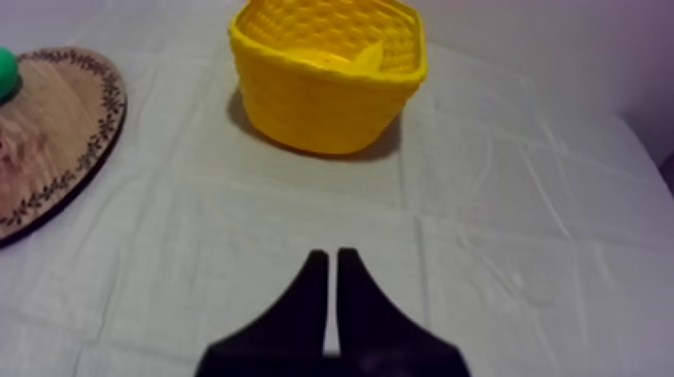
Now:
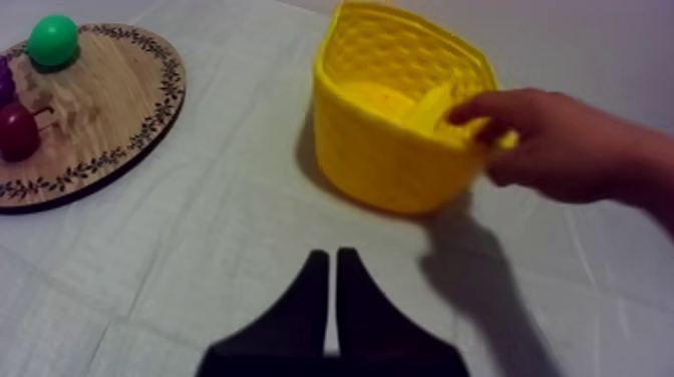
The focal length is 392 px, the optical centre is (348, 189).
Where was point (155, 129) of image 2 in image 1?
[101, 146]
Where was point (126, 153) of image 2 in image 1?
[76, 175]
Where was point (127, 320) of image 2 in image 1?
[99, 342]
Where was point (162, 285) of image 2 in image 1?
[127, 301]
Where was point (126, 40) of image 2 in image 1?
[65, 62]
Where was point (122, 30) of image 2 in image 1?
[61, 53]
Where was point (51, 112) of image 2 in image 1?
[1, 147]
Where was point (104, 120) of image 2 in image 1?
[52, 146]
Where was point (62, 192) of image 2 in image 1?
[20, 225]
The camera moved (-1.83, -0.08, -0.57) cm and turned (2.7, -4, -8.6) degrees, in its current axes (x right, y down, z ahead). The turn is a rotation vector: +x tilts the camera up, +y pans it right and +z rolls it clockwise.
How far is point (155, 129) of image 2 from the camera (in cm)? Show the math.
Match in image 1: (101, 146)
Lens distortion: too large to triangulate
Estimated depth ≈ 32.4 cm
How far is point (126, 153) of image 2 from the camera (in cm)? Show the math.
Match in image 1: (76, 175)
Lens distortion: too large to triangulate
Estimated depth ≈ 29.8 cm
